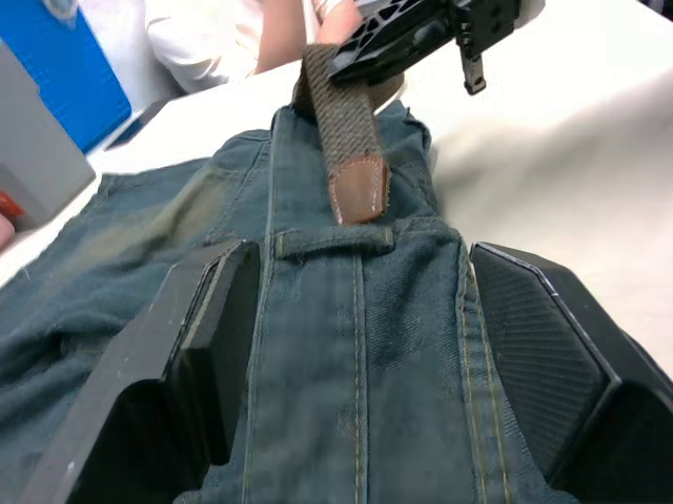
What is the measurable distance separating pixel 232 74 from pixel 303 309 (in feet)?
2.505

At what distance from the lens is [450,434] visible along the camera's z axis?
13.7cm

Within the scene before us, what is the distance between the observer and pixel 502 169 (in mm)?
262

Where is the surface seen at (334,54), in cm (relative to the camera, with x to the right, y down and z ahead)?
(0.1, -11.8, 24.7)

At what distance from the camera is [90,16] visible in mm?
730

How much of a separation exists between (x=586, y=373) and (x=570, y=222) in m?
0.174

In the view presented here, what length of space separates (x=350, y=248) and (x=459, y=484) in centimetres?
9.7

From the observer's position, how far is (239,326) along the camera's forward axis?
7.3 centimetres

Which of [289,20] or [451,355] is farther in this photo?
[289,20]

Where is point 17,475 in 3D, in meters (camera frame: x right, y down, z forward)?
(-0.143, 0.102, 0.187)

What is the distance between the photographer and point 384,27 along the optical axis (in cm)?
22.4

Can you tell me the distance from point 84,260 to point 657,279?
0.372m

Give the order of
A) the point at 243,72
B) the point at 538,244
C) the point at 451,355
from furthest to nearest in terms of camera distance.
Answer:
the point at 243,72
the point at 538,244
the point at 451,355

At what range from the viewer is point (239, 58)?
0.809 m

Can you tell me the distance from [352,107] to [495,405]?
0.170m

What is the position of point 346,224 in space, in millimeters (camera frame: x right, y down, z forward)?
(6, -13, 203)

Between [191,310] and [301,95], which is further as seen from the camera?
[301,95]

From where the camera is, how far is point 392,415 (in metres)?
0.143

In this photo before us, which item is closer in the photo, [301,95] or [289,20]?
[301,95]

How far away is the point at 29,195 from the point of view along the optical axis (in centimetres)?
43.1

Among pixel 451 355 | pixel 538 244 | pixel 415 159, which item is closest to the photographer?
pixel 451 355

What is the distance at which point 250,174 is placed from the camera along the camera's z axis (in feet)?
1.141

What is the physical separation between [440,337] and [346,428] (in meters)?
0.049
